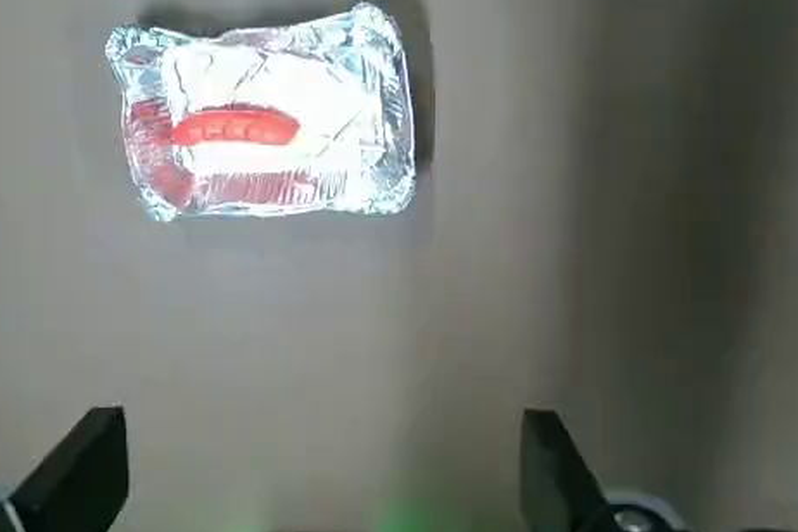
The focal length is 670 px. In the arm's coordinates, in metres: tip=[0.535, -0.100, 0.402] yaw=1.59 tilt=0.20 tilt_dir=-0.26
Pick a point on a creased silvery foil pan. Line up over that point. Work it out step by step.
Creased silvery foil pan: pixel (329, 76)
Spot straight below the gripper: (389, 112)
Error right in the picture: about -0.047 m
Error up in the picture: about 0.027 m
Picture right, in the arm's axes = (cos(yaw), sin(yaw)) = (cos(1.59), sin(1.59)) = (-0.019, 1.000)
Picture up, in the arm's axes = (-sin(yaw), cos(yaw)) = (-1.000, -0.019)
Move = error right * picture right + error up * picture up = -0.047 * (-0.019, 1.000) + 0.027 * (-1.000, -0.019) = (-0.026, -0.048) m
Target = tip + move = (0.535, -0.100) + (-0.026, -0.048) = (0.509, -0.148) m
Distance to move = sqrt((-0.026)^2 + (-0.048)^2) = 0.055 m
Already lined up (within 0.02 m)? 0.055 >= 0.02, so no
